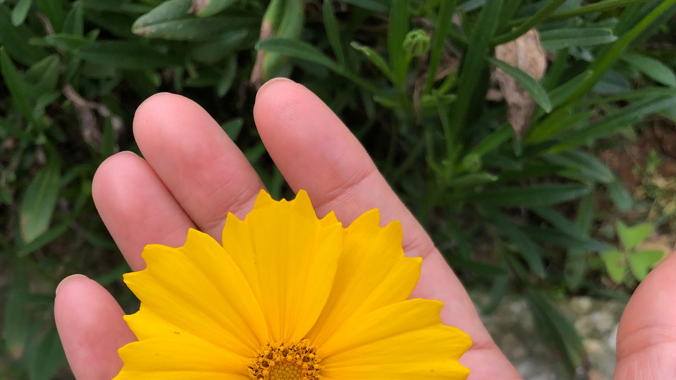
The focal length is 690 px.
Q1. Estimate the distance from the camera to the yellow petal @ column 286, row 262.
Options: 0.219 meters | 0.121 meters
A1. 0.121 meters

Q2. The spot at pixel column 199, row 144 — depth?
Options: 0.425 meters | 0.242 meters | 0.137 meters | 0.078 meters
A2. 0.137 meters

Q3. Estimate depth: the yellow disc floret @ column 286, row 362.
Options: 0.036 meters | 0.122 meters | 0.066 meters | 0.019 meters
A3. 0.122 meters

Q4. Say the depth of the yellow flower @ column 287, row 304.
Options: 0.026 meters | 0.123 meters | 0.057 meters
A4. 0.123 meters

Q5. What's the distance to the spot at pixel column 233, row 20 from the camera position?
Options: 0.146 meters | 0.297 meters | 0.072 meters | 0.035 meters
A5. 0.146 meters

Q6. How far into the scene is the spot at pixel column 327, row 144, counting from the camera?
Options: 0.411 meters | 0.139 meters | 0.707 meters | 0.239 meters
A6. 0.139 meters

